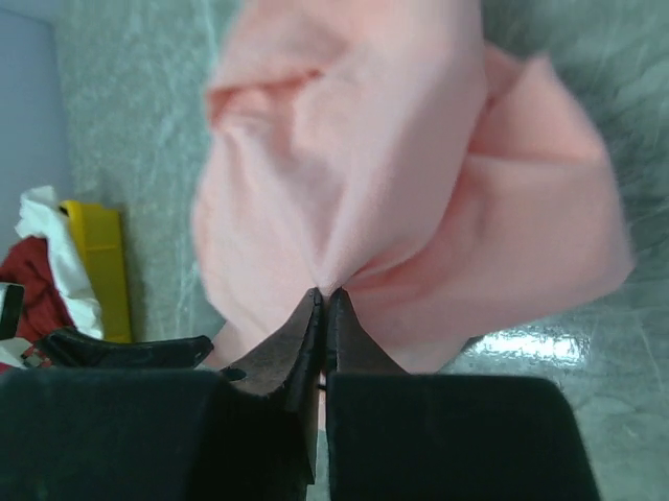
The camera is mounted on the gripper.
Query: Range to the point at (79, 166)? A rough figure will do.
Result: 654 millimetres.
Query: Range to the point at (398, 96)? A rough figure will do.
Result: 184 millimetres.
Query: Range to the point at (256, 25)? A rough figure will do.
Result: 254 millimetres.
Query: Range to the point at (327, 109)? A rough figure will do.
Result: 221 millimetres.
Query: Range to the point at (70, 240)? A rough figure will do.
Result: 493 millimetres.
Query: Range to the point at (579, 84)? A rough figure will do.
Result: 184 millimetres.
Query: From the camera, how far is the point at (435, 236)? A rough figure will do.
Result: 198 millimetres.
Query: Could you work out the distance between the point at (256, 25) and the point at (70, 240)? A rough figure will do.
Result: 387 millimetres.
